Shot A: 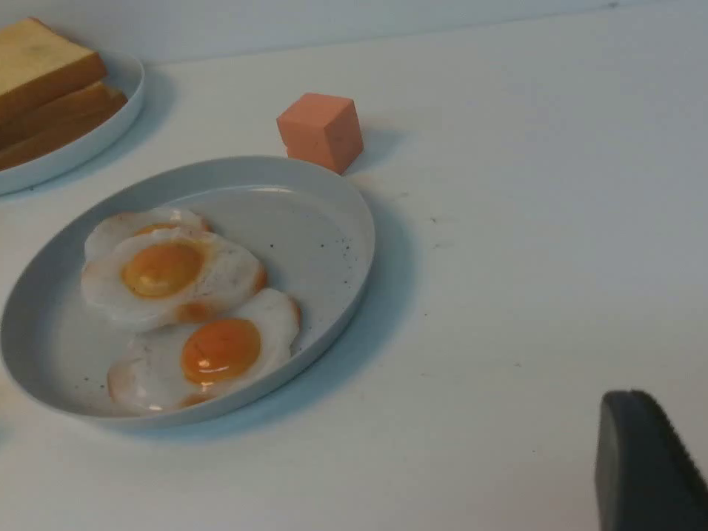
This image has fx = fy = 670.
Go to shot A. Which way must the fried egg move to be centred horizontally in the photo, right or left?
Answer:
Right.
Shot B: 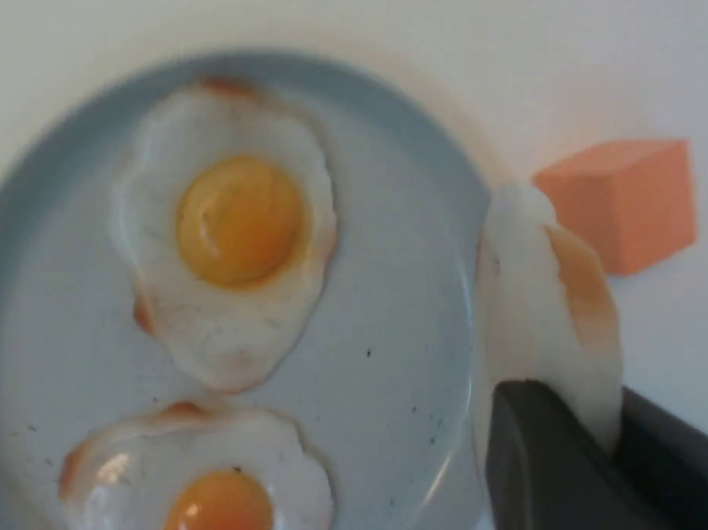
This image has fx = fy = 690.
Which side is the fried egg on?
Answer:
Left.
